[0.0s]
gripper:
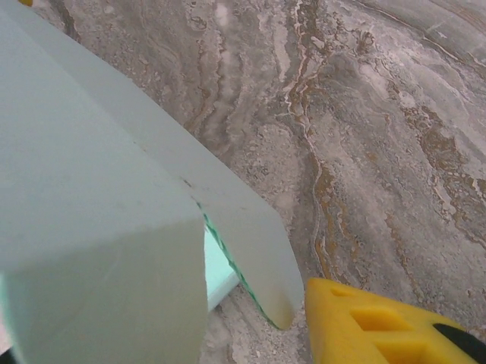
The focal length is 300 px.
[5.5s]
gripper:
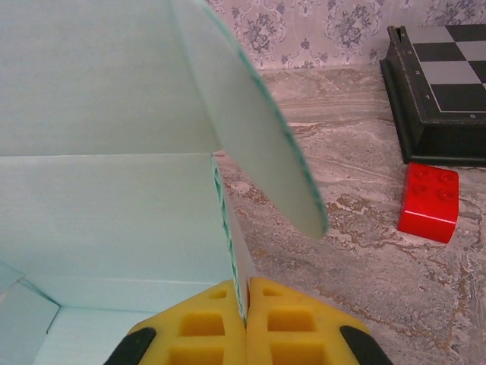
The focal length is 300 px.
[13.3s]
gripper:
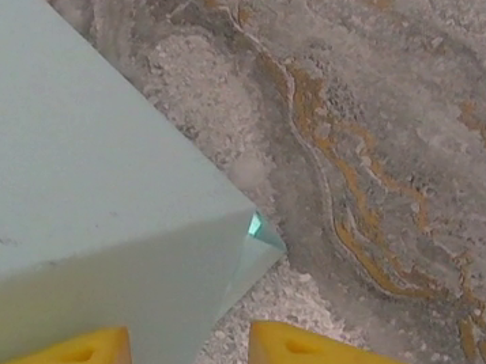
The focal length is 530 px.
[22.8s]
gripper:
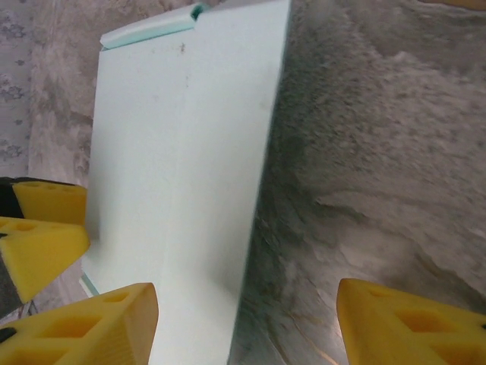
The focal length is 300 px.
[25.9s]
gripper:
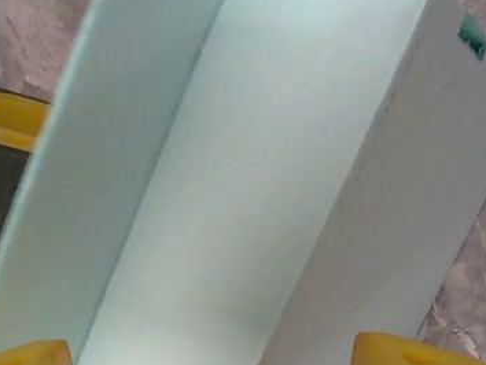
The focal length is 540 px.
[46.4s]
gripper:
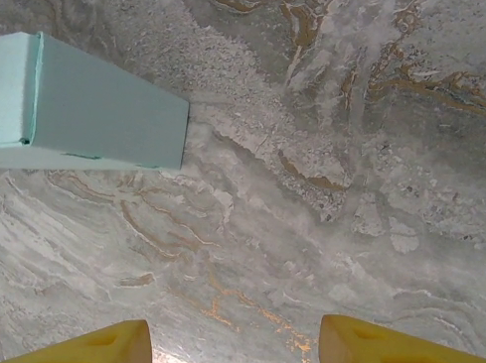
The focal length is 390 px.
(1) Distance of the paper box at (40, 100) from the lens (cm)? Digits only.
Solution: 13.5
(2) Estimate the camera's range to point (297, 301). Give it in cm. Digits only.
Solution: 19.1
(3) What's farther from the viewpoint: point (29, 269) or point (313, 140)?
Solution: point (29, 269)
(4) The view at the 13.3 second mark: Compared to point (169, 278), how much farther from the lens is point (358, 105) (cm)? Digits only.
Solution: 6.3
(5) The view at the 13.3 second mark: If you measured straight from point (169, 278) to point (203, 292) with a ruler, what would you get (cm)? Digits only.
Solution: 2.1
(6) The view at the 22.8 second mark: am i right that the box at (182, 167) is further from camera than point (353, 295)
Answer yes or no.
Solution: Yes
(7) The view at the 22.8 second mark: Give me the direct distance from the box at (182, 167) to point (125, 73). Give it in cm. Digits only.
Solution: 6.8
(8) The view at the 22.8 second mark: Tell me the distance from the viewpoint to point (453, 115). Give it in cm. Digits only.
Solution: 8.5
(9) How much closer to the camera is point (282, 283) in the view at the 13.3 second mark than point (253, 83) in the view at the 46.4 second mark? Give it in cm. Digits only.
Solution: 4.1
